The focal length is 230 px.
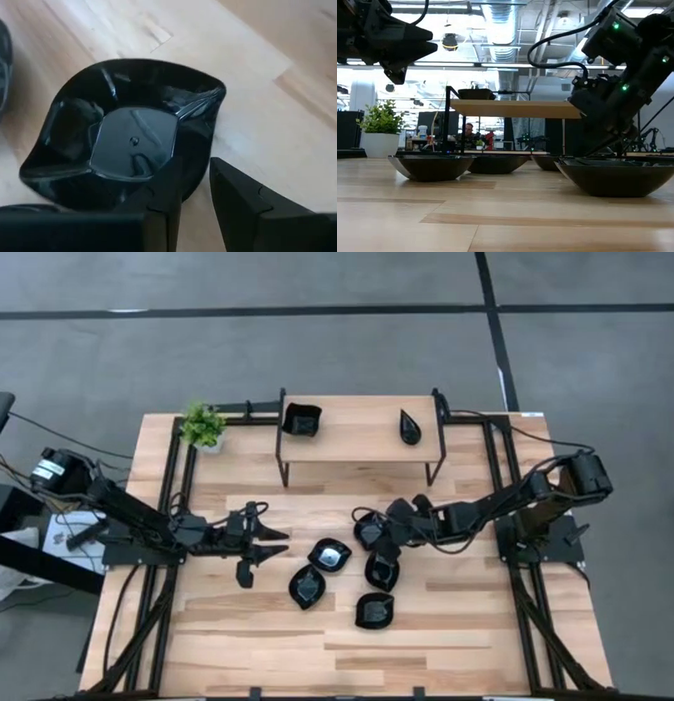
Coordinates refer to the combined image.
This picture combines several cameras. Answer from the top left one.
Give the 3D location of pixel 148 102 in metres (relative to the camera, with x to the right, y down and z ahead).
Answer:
(-0.011, -0.013, 0.122)

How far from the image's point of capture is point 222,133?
137 millimetres

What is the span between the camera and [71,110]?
0.121m

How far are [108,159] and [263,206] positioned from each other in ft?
0.261

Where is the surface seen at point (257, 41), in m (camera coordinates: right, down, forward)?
(0.063, -0.060, 0.158)

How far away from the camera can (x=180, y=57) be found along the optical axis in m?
0.159

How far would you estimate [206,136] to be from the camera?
12.2 cm

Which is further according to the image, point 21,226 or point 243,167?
point 243,167

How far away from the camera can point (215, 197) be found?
0.094 metres

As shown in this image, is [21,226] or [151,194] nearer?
[21,226]

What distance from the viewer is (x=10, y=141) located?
14.8 cm

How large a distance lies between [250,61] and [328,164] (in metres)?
0.079

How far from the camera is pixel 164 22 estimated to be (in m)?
0.171

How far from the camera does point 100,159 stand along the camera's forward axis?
4.57 inches

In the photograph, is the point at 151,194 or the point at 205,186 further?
the point at 205,186

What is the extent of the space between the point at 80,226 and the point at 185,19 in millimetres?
168

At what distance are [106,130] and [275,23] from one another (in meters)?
0.140
